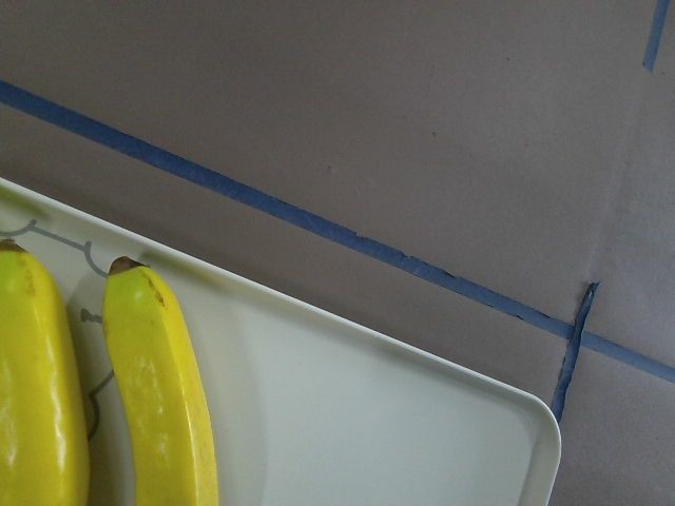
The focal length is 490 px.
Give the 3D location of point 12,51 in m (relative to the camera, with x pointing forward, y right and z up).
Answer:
(0.234, -0.157, 0.099)

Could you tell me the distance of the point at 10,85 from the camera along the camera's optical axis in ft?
0.765

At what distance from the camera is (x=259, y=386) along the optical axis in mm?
260

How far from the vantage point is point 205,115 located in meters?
0.261

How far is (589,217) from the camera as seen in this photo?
1.099 ft

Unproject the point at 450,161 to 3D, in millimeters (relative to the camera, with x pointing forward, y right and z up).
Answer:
(304, 70, 58)

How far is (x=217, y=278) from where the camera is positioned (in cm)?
25.4

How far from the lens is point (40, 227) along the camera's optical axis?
23.3 cm

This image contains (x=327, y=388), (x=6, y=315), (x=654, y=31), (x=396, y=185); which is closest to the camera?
(x=6, y=315)

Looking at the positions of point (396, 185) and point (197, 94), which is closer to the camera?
point (197, 94)

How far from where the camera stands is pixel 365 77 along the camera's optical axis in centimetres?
29.0

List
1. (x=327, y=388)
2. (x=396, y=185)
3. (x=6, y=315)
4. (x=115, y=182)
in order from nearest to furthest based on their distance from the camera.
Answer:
(x=6, y=315), (x=115, y=182), (x=327, y=388), (x=396, y=185)

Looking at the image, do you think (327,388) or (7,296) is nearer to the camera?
(7,296)

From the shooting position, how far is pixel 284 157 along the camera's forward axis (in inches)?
10.72

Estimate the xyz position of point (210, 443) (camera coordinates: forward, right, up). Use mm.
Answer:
(231, -60, -88)

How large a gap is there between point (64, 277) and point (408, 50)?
23.1cm

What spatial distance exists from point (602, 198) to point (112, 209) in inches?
12.25

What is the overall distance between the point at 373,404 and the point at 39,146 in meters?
0.218

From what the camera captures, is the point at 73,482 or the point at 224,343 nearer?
the point at 73,482

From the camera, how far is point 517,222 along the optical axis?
0.317m

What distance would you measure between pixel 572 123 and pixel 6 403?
0.357 m

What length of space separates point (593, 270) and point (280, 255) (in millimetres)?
216

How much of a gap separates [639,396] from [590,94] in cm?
21.4
